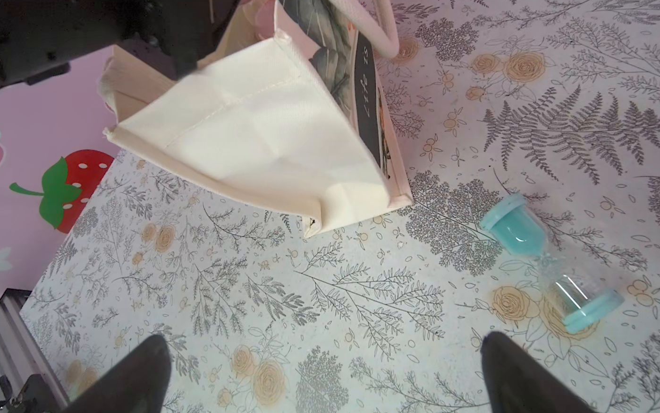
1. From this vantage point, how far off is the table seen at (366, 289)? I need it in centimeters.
34.6 centimeters.
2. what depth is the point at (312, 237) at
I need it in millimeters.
390 millimeters.
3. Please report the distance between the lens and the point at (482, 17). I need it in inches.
15.4 inches.
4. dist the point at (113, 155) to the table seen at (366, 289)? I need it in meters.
0.638 meters.
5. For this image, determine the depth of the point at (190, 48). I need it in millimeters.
144 millimeters.
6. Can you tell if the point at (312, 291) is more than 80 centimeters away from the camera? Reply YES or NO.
NO.
